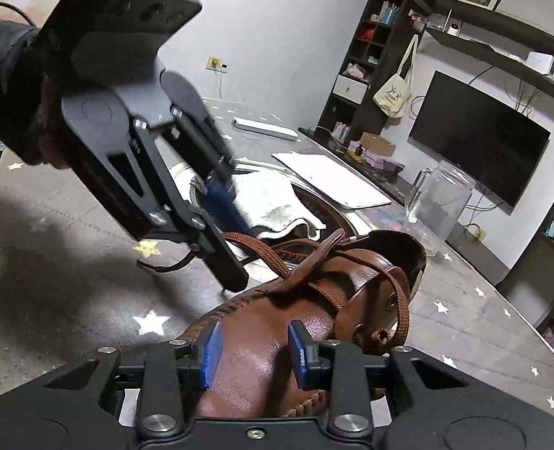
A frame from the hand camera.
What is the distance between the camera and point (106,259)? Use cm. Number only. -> 24.8
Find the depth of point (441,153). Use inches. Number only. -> 91.5
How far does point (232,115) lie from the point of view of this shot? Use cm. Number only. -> 80.9
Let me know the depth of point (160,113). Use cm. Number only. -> 17.9
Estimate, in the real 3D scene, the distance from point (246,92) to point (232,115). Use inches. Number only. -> 66.3
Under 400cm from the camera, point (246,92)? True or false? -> True
